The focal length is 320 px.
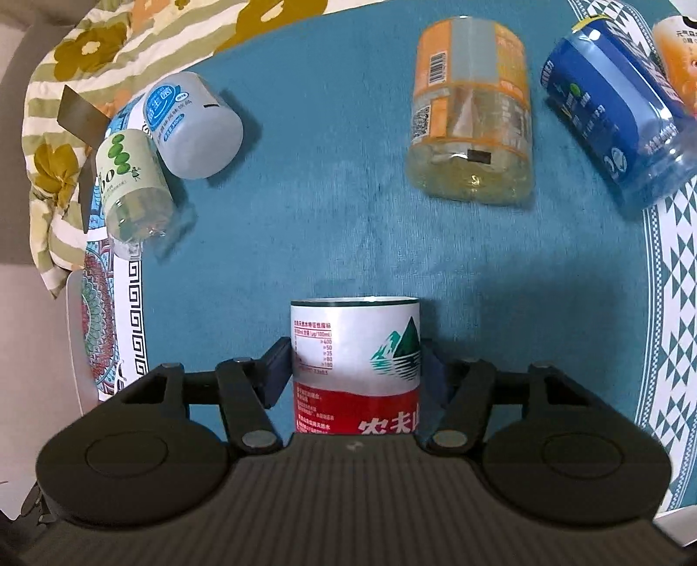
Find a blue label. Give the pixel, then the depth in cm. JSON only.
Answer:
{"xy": [161, 106], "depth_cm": 17.3}

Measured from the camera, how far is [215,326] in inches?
8.75

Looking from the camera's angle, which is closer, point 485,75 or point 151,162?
point 485,75

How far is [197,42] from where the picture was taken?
51.4 centimetres

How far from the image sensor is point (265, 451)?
2.13 inches

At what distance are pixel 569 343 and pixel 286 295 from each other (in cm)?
16.8

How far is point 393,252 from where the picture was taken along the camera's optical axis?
177mm

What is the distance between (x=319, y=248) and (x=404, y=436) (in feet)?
0.478

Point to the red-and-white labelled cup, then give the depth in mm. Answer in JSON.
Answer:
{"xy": [354, 339], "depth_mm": 110}

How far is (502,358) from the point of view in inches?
6.07

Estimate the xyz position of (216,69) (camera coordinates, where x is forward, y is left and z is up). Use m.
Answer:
(0.240, 0.126, 0.183)

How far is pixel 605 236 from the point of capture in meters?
0.135

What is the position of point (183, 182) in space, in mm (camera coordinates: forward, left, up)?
(238, 141, 71)

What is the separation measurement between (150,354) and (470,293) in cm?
27.4

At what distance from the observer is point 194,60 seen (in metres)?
0.511

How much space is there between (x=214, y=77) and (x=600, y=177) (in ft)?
1.004

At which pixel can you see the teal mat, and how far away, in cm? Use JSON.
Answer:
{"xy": [330, 217], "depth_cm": 19.1}

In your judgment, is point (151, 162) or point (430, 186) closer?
point (430, 186)

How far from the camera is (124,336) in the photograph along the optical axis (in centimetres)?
26.9

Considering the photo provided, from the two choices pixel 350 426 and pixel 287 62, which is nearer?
pixel 350 426
